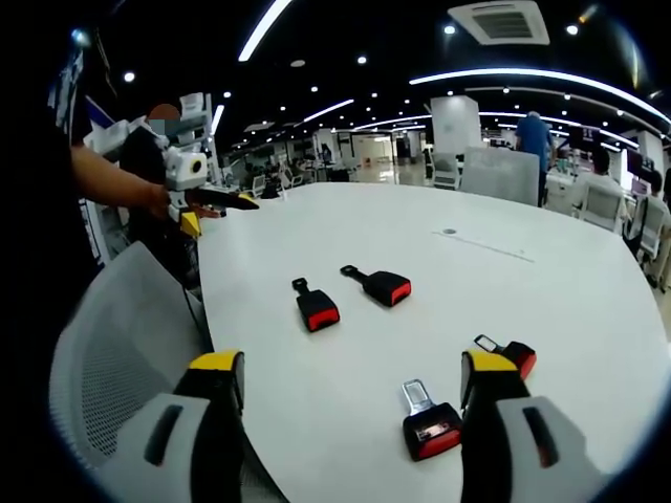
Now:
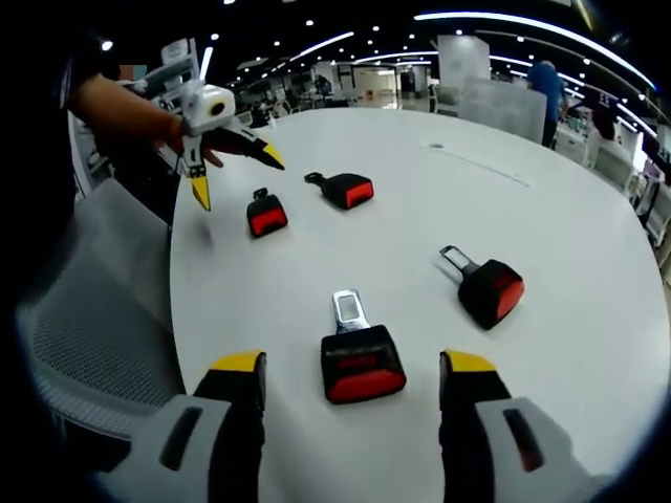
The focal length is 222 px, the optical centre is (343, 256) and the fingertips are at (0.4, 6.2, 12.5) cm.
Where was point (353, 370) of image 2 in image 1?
[431, 435]
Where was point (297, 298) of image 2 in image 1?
[369, 390]
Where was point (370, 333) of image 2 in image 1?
[438, 409]
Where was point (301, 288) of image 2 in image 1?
[370, 382]
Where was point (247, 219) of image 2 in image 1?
[302, 315]
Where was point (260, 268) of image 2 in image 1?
[325, 364]
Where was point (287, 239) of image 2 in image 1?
[343, 335]
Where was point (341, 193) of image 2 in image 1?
[386, 293]
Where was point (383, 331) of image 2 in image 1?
[447, 407]
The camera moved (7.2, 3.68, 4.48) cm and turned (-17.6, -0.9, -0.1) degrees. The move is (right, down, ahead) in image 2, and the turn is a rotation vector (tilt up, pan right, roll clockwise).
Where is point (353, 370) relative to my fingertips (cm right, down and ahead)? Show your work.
Same point in image 1: (431, 435)
Lens distortion: too large to triangulate
Depth by eye ~ 11.6 cm
Right of the camera ~ 0.6 cm
Down from the camera ~ 6.6 cm
Offset = (right, down, depth) - fingertips = (0.6, 6.6, 11.6) - (0.4, 6.2, 12.5) = (0.2, 0.4, -0.9) cm
Would closing now pinch that exact spot? yes
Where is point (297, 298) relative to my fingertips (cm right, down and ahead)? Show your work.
Same point in image 1: (369, 390)
Lens distortion: too large to triangulate
Depth by eye ~ 19.4 cm
Right of the camera ~ -4.2 cm
Down from the camera ~ 3.8 cm
Offset = (right, down, depth) - fingertips = (-4.2, 3.8, 19.4) - (0.4, 6.2, 12.5) = (-4.6, -2.4, 6.9) cm
Would closing now pinch that exact spot? no
